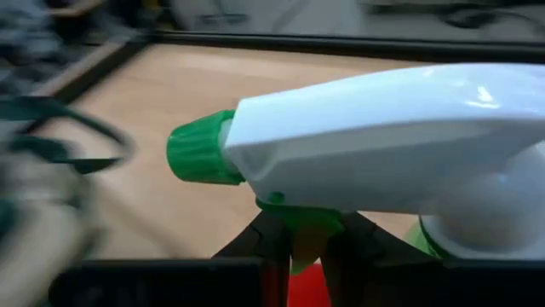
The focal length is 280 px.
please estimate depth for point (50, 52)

1619 mm

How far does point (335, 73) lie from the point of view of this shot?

354 mm

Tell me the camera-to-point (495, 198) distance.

56 mm

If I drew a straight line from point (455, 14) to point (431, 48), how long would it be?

1971 mm

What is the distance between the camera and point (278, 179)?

62 mm

